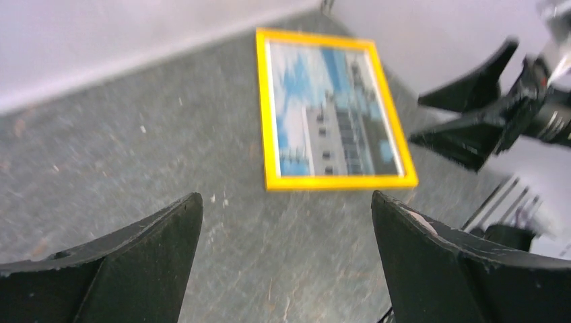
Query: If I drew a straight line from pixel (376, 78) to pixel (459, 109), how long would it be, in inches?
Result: 17.2 inches
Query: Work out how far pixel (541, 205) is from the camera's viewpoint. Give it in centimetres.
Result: 70.8 centimetres
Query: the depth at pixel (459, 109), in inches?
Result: 15.1 inches
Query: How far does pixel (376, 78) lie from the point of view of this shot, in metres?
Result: 0.790 metres
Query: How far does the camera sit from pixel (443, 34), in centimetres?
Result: 70.0 centimetres
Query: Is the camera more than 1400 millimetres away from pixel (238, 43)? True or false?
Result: false
